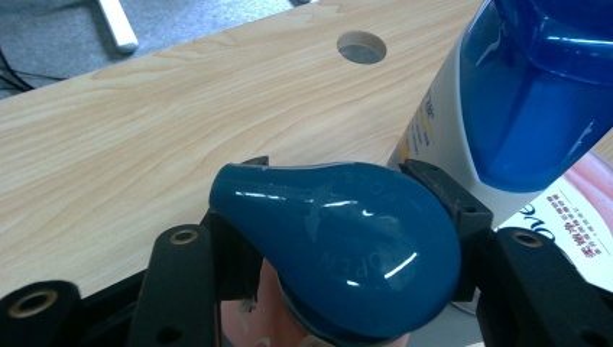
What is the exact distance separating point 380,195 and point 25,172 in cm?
26.0

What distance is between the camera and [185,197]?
219mm

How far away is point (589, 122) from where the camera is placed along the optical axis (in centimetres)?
7.0

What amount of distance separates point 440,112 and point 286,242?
0.210ft

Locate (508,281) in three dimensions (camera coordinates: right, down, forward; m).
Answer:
(0.040, 0.022, 0.063)

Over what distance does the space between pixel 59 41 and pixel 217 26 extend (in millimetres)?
584

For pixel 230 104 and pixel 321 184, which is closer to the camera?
pixel 321 184

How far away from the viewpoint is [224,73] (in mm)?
280

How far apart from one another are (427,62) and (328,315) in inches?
11.77

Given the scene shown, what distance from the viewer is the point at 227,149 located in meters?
0.24

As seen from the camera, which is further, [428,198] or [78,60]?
[78,60]

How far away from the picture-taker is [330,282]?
6.8 cm

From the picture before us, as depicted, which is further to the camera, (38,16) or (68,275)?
(38,16)

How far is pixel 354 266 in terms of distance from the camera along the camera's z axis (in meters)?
0.07

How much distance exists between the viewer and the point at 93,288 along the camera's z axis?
7.31 inches

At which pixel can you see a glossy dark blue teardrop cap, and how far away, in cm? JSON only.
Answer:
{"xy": [340, 245], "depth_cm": 6.9}

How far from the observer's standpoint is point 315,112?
10.45 inches

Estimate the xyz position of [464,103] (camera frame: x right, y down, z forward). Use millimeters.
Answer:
(43, -19, 85)
